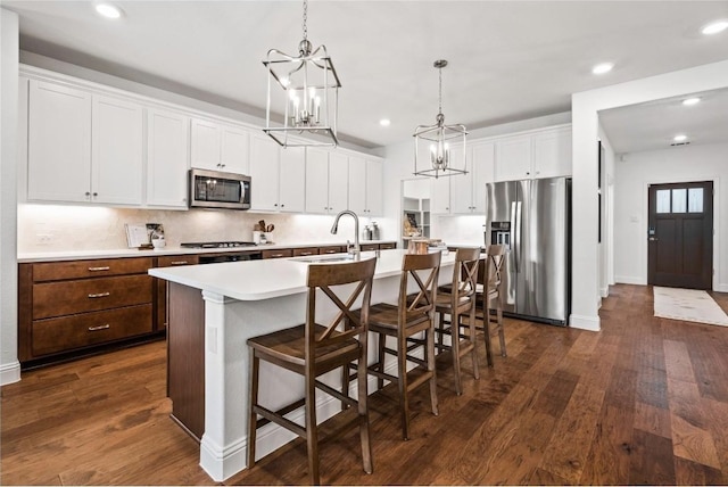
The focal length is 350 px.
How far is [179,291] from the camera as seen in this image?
191 cm

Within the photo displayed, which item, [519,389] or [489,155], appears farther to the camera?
[489,155]

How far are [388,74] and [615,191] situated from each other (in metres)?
6.08

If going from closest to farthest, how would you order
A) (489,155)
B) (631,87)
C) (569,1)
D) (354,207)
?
(569,1), (631,87), (489,155), (354,207)

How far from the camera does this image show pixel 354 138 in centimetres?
623

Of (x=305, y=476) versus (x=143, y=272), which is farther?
(x=143, y=272)

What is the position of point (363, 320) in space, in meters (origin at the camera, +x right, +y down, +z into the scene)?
(0.00, 0.36, 1.65)

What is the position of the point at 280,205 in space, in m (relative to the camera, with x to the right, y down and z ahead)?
(-1.15, -0.53, 4.89)

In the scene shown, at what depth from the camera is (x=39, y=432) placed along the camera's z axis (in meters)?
1.94

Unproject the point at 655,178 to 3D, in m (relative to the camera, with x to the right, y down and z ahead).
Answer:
(5.60, -1.26, 6.80)

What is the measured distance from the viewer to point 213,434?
1.64 meters

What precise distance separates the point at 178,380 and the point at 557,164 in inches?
186

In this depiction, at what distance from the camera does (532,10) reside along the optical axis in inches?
101

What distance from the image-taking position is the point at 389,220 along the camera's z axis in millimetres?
6539

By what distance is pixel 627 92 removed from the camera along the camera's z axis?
3.77 meters

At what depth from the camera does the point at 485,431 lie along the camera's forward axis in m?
1.98

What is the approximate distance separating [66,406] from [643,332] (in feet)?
17.1

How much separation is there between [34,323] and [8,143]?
136 centimetres

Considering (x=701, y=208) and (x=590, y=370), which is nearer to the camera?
(x=590, y=370)

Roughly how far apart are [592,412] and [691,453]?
18.4 inches

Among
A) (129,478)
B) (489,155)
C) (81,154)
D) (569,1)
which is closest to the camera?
(129,478)

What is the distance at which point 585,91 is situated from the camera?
4023 millimetres

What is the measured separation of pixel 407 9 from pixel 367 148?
4251 mm
